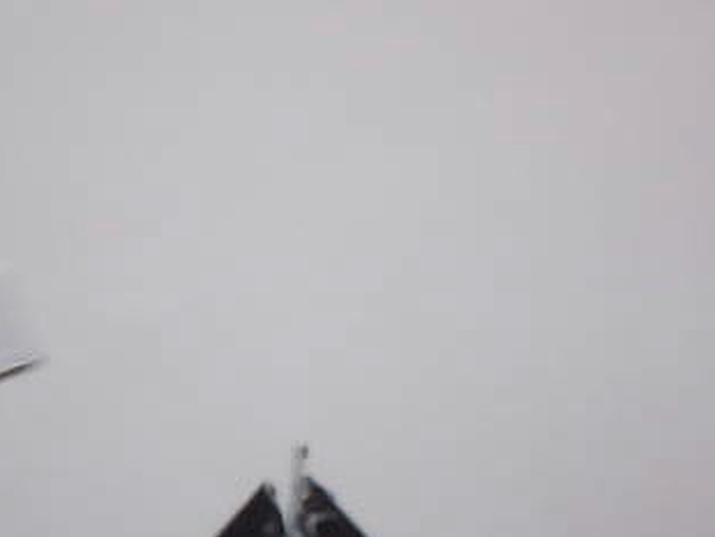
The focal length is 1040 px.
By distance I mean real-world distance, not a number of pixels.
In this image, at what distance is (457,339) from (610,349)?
0.390 feet

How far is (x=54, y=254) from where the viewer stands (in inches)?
33.93

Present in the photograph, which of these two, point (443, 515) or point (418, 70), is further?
point (418, 70)

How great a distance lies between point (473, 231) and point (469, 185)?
0.04m

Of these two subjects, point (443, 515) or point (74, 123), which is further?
point (74, 123)

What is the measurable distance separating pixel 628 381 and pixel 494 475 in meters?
0.13

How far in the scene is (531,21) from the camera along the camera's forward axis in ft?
2.88

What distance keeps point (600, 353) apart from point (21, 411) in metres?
0.47

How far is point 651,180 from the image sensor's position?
854 millimetres

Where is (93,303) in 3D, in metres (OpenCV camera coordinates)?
(-0.220, 0.029, 0.855)

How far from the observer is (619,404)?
83.1 centimetres

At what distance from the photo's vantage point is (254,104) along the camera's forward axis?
2.874 feet

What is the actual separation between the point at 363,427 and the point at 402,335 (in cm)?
8.1

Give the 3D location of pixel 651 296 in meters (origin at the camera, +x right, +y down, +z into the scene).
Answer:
(0.232, 0.022, 0.841)

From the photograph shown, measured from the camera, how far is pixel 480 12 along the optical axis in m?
0.88

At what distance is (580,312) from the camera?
84.1 centimetres

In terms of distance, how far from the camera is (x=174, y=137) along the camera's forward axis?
87.4 cm

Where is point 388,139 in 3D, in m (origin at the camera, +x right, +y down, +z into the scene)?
(0.025, -0.107, 0.868)

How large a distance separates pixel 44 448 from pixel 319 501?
73.4cm

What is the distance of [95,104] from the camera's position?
2.887ft
